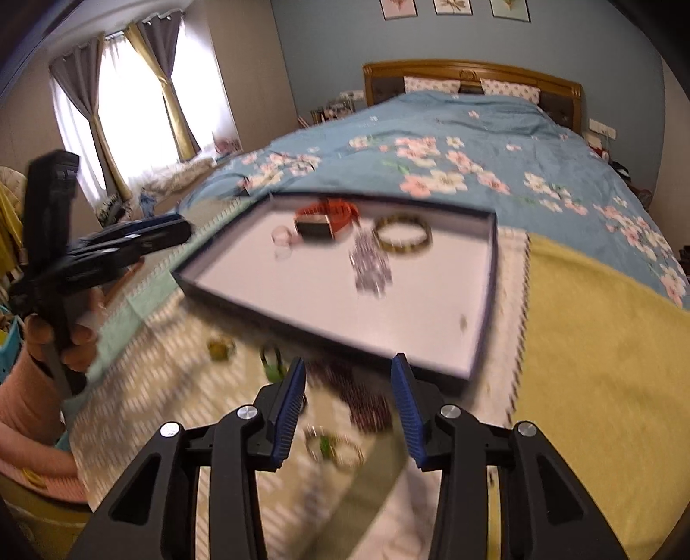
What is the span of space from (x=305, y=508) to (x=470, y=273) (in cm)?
21.8

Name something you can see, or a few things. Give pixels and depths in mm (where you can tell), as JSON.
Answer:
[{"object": "patterned cloth", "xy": [173, 388], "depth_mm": 180}, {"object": "yellow cloth", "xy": [604, 366]}]

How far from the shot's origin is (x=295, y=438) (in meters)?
0.145

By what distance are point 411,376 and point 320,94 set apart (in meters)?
2.954

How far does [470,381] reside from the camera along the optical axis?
125mm

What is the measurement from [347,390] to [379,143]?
27.96 inches

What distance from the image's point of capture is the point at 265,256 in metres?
0.283

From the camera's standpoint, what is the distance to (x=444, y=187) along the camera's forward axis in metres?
0.472

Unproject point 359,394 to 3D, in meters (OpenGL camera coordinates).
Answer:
(0.008, -0.061, -0.160)

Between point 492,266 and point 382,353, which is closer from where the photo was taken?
point 382,353

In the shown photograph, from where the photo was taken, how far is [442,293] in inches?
8.08

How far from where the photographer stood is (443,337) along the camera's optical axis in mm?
178

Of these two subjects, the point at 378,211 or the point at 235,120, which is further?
the point at 235,120

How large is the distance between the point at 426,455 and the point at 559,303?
19.8cm

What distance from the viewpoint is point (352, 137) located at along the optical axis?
871 millimetres

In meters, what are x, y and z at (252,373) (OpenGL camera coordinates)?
(-0.070, -0.056, -0.183)

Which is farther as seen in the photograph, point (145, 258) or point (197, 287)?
point (145, 258)

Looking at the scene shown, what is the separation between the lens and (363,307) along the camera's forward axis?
0.688ft
